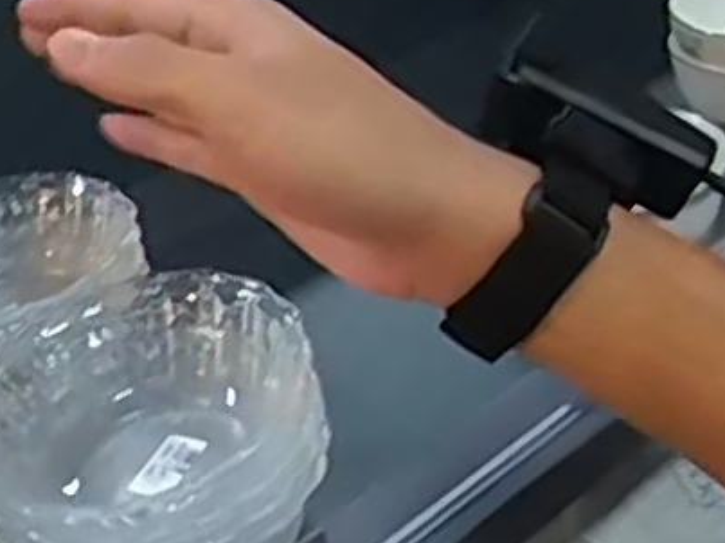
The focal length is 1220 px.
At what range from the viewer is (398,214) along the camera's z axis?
0.36m

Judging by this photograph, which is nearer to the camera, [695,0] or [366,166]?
[366,166]

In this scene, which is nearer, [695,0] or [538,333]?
[538,333]

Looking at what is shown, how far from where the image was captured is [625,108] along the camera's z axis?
39.0 cm

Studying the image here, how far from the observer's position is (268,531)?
1.433 feet

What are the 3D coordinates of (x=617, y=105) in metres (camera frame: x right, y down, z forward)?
(0.082, -0.054, 0.391)

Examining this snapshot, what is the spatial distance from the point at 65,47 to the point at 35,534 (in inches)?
6.59

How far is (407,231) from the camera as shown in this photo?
0.36 metres

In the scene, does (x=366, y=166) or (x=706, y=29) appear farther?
(x=706, y=29)

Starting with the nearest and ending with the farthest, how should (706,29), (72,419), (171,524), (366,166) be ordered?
1. (366,166)
2. (171,524)
3. (72,419)
4. (706,29)

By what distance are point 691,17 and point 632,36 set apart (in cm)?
52.9

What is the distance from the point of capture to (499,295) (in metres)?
0.38

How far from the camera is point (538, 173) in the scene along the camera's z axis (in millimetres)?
363

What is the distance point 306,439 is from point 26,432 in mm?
115

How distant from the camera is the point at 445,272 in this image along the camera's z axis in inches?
14.65

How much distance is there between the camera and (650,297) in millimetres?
366

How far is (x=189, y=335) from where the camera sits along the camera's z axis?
515 mm

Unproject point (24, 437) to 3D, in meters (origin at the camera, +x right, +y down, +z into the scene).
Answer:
(-0.132, 0.065, 0.481)

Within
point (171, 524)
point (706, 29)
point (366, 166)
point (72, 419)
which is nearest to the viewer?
point (366, 166)

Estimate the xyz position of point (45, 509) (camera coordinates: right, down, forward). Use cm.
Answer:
(-10.8, 8.1, 41.7)

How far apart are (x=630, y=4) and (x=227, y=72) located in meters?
0.86

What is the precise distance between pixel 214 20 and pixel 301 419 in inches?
5.95
